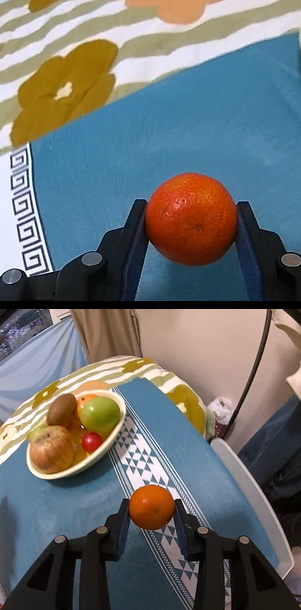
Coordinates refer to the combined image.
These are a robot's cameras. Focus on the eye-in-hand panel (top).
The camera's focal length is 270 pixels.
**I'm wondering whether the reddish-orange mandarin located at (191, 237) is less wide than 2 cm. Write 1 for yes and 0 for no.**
0

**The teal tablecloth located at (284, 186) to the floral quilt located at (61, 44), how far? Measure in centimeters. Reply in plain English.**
A string stretched from the teal tablecloth located at (284, 186) to the floral quilt located at (61, 44) would measure 61.9 cm.

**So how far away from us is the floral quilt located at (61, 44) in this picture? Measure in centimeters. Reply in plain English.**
Relative to the camera, the floral quilt located at (61, 44) sits at a depth of 59.1 cm.

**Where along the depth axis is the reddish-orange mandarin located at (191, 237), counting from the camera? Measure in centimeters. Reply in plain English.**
As far as I can tell, the reddish-orange mandarin located at (191, 237) is 9.1 cm from the camera.

